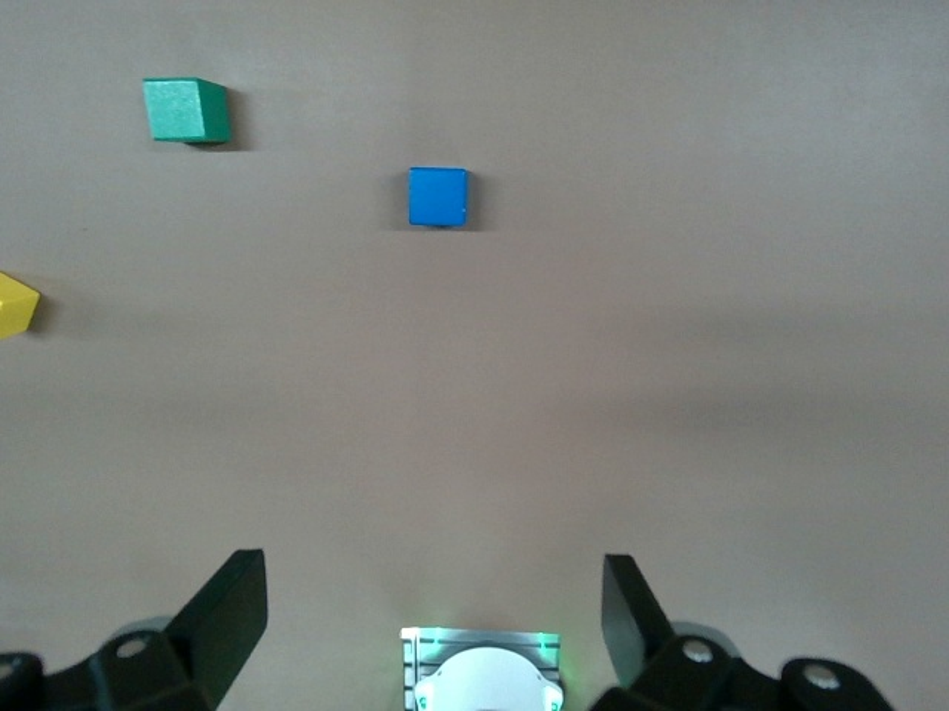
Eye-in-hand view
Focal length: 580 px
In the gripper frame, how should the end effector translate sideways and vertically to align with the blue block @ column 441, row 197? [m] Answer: Left 0.019 meters / up 0.161 meters.
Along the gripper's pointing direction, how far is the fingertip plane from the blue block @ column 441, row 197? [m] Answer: About 0.368 meters.
